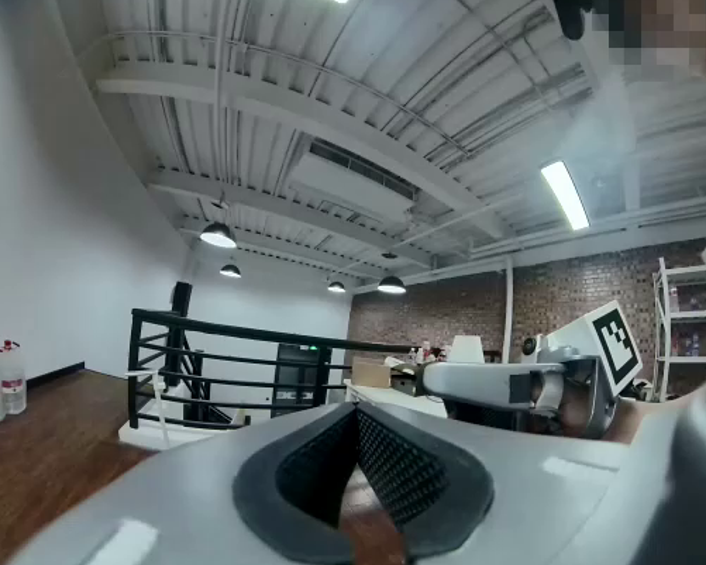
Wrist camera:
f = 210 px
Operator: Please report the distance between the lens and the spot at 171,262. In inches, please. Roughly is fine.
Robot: 159 in, roughly.
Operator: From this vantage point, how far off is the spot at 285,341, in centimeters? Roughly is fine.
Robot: 158 cm, roughly.
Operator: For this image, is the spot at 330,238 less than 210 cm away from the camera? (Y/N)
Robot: N.
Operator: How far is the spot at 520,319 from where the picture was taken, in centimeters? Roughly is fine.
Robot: Maybe 286 cm.
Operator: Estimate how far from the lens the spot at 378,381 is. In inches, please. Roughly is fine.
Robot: Somewhere near 46 in.
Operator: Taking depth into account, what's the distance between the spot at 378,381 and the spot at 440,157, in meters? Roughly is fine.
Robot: They're about 2.35 m apart.
